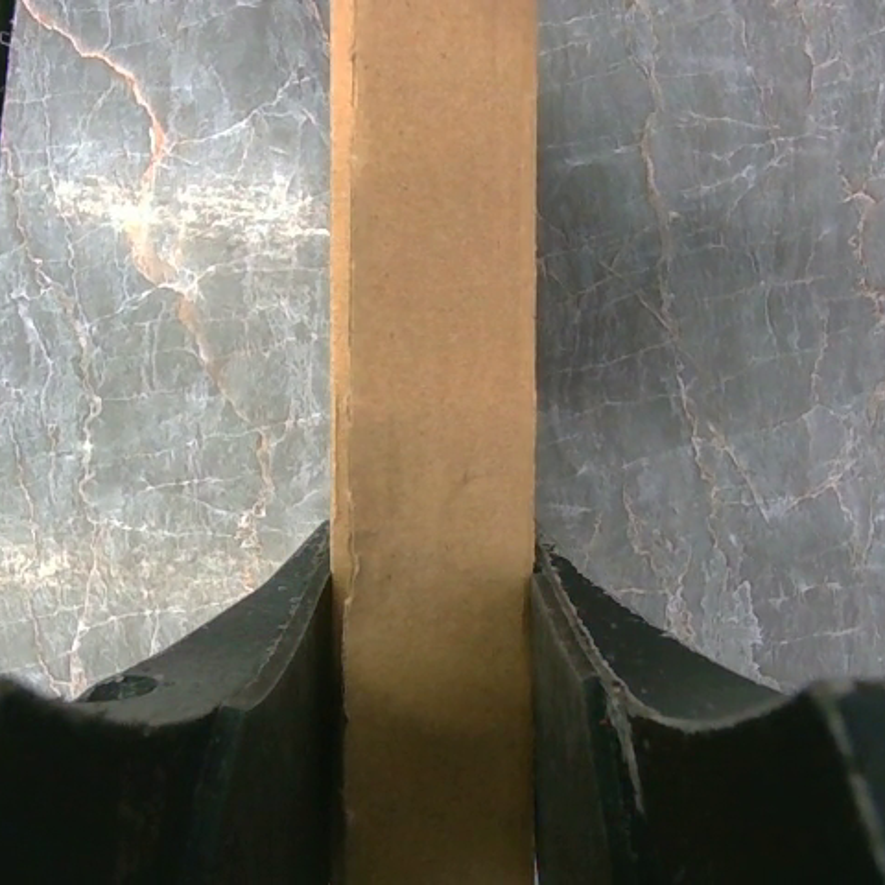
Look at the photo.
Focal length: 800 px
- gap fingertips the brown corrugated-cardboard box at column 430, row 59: 81 mm
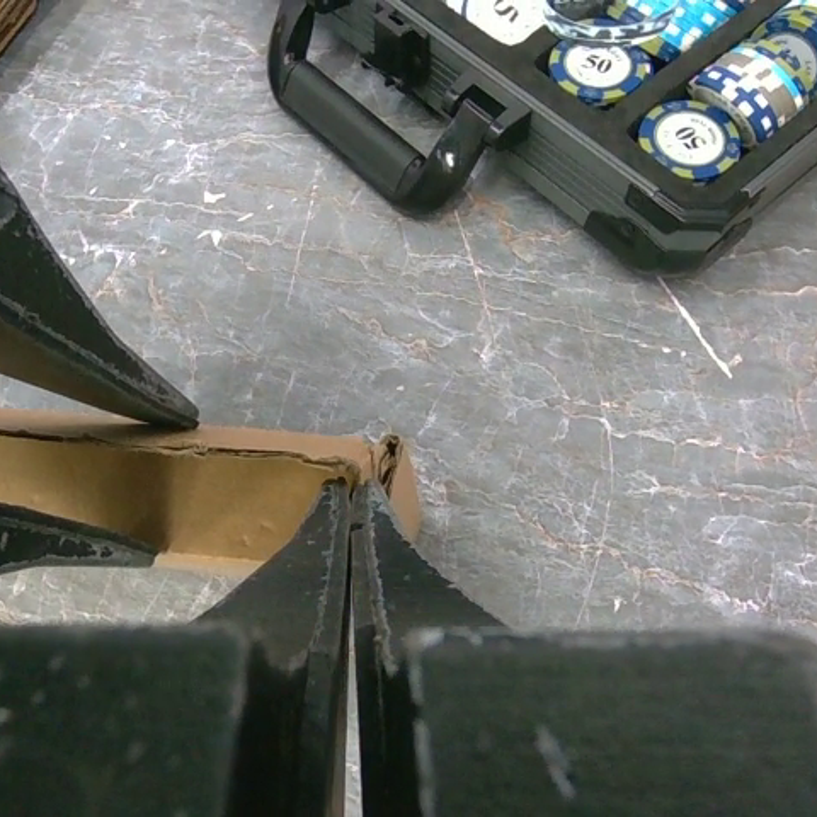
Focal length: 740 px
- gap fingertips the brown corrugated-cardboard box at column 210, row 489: 32 mm
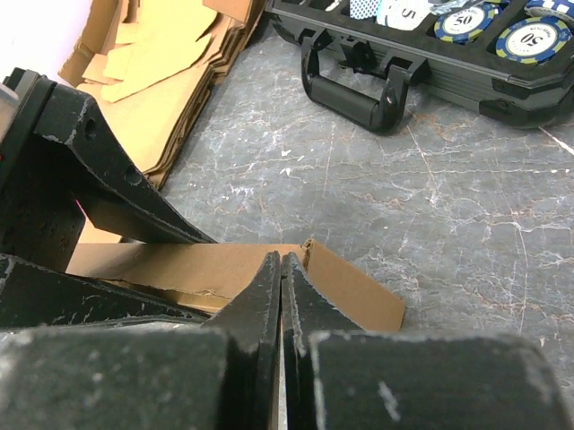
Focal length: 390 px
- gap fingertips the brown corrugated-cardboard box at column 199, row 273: 43 mm
